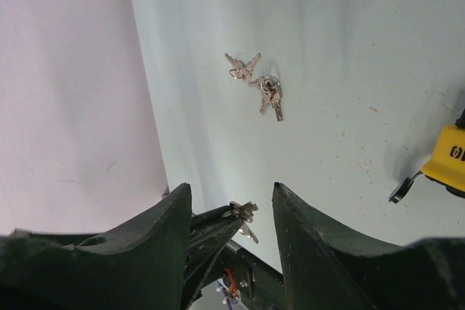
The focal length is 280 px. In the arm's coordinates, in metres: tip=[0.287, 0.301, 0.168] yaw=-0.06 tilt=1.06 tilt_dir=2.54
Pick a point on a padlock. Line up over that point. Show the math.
Padlock: pixel (464, 166)
Spot straight below the gripper: (387, 135)
Offset right in the picture ≈ 0.061 m
Offset up in the picture ≈ 0.004 m
Picture right, in the arm's axes = (cos(yaw), sin(yaw)) = (cos(-0.06), sin(-0.06)) = (0.998, -0.060)
Picture up, in the arm's axes = (-sin(yaw), cos(yaw)) = (0.060, 0.998)
Move = offset right × picture right + offset up × picture up = 0.061 × (0.998, -0.060) + 0.004 × (0.060, 0.998) = (0.061, 0.000) m
Target = tip + move = (0.287, 0.301) + (0.061, 0.000) = (0.348, 0.301) m
Distance to move = √(0.061² + 0.000²) = 0.061 m
Already lined up (within 0.02 m)? 0.061 ≥ 0.02, so no
